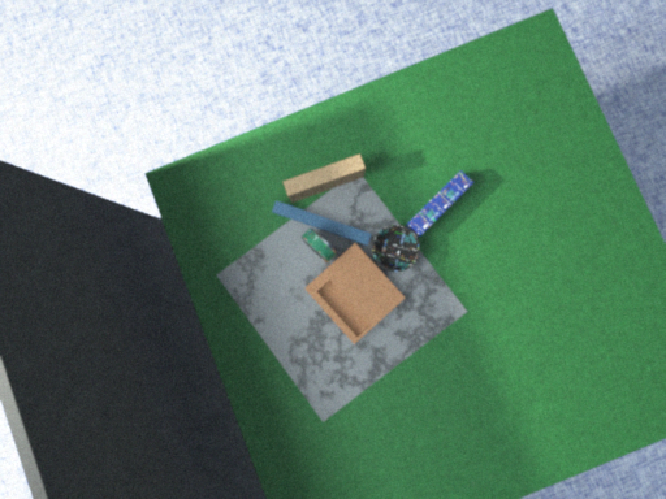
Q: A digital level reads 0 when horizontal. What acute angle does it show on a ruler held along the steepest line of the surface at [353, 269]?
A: 0 deg
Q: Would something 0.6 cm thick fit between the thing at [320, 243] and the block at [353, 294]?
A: Yep
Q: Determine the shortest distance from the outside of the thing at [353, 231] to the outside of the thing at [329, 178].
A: 1.0 cm
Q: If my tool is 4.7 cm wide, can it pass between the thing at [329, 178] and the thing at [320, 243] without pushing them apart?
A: Yep
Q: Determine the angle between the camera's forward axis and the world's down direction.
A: 5 deg
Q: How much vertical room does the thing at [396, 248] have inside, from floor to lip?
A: 3.3 cm
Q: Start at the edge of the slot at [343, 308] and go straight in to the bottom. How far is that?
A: 1.8 cm
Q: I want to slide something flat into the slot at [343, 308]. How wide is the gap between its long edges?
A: 4.2 cm
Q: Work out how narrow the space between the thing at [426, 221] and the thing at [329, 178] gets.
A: 15.2 cm
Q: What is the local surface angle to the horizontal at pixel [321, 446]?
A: 0 deg
